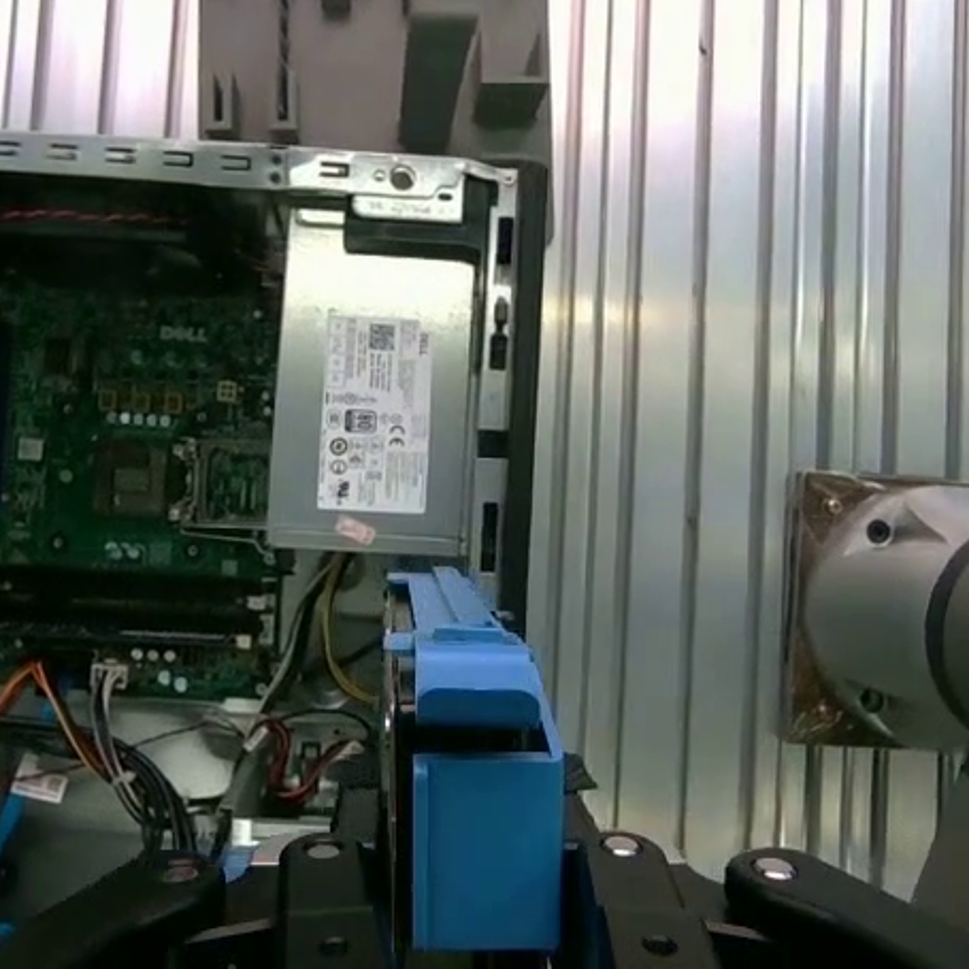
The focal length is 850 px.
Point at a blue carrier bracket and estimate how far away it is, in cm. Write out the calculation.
Location: (484, 735)
Endpoints: (413, 766), (562, 753)
Span in the image = √((562 - 413)² + (766 - 753)²) = 150 px
Real span ≈ 2.1 cm
Distance = focal length · real span / span in the image = 850 · 2.1 / 150 = 11.9 cm
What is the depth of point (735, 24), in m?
0.52
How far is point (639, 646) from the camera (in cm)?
49.5
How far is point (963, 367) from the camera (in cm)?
50.9
